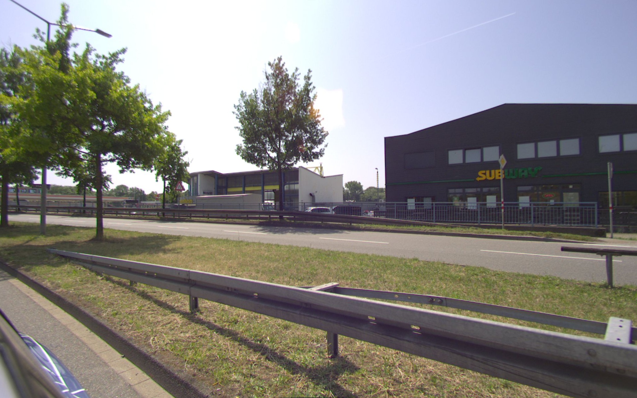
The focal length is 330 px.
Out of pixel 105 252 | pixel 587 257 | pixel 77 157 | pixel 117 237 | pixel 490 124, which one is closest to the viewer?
pixel 587 257

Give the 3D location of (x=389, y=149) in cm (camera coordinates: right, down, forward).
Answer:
(632, -394, 2765)

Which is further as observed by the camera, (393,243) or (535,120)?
(535,120)

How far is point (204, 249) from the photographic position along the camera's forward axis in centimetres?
957

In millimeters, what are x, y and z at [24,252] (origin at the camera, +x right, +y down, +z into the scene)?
(-8140, 1504, 9303)

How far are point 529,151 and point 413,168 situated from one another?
7.89m

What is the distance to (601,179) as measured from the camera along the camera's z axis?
20369 mm

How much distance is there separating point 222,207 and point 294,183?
11760mm

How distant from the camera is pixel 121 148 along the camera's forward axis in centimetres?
1076

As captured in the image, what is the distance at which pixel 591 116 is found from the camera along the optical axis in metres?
20.8

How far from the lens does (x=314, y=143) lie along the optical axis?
2083cm

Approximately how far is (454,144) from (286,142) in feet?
43.8

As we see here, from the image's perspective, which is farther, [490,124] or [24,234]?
[490,124]

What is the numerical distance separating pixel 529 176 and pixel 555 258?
55.5ft

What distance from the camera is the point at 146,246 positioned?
1063cm

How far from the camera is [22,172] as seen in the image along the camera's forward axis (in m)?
19.2

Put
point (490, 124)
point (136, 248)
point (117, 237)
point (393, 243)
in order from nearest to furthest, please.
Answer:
point (136, 248)
point (393, 243)
point (117, 237)
point (490, 124)

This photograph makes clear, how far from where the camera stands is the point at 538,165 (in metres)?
22.1

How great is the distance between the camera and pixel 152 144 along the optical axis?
12176 mm

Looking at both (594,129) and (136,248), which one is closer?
(136,248)

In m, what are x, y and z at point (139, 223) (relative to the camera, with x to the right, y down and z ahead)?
(-12.42, 1.78, 23.67)

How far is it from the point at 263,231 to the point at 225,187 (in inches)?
1117

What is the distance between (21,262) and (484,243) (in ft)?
42.2
